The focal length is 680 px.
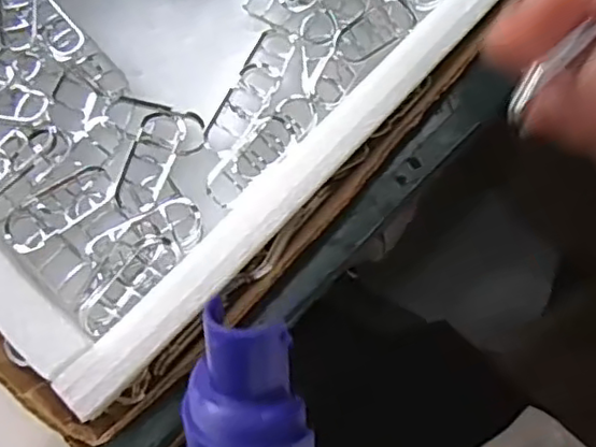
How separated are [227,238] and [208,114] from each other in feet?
0.228

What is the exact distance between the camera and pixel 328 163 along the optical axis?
308mm

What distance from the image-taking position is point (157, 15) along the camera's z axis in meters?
0.337

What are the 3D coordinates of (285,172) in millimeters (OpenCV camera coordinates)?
(-6, -25, 310)

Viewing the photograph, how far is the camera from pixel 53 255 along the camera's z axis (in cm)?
30.2

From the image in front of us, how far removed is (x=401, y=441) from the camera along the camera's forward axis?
19.22 inches

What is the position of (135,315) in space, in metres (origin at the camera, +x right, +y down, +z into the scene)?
(-0.067, 0.036, 0.281)

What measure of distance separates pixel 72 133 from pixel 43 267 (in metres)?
0.062

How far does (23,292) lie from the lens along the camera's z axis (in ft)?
0.906

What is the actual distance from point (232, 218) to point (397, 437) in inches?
10.13

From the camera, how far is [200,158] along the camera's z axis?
32.3cm

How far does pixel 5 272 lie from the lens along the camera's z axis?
279 mm

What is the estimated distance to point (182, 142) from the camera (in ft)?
1.052

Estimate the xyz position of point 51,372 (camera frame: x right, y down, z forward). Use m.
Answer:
(-0.099, 0.058, 0.276)

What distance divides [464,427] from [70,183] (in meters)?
0.323

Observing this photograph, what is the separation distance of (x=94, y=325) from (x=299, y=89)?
0.488ft

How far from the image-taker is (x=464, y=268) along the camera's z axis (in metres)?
1.210
